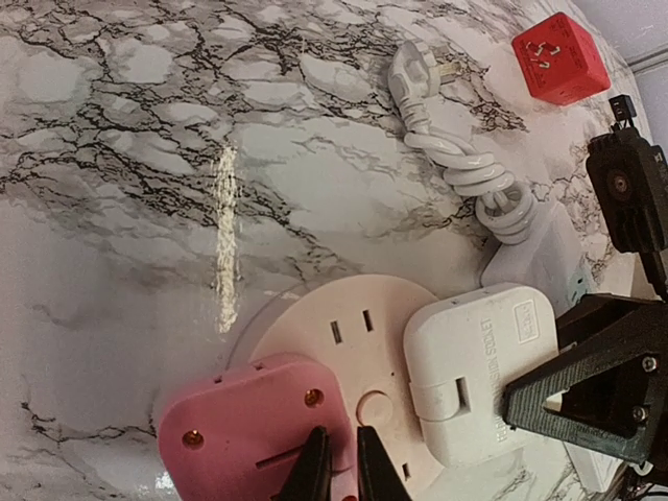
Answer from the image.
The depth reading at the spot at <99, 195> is 11.0 centimetres.
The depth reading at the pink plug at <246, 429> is 8.5 centimetres.
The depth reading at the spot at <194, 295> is 12.4 centimetres.
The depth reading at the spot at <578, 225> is 26.1 centimetres.
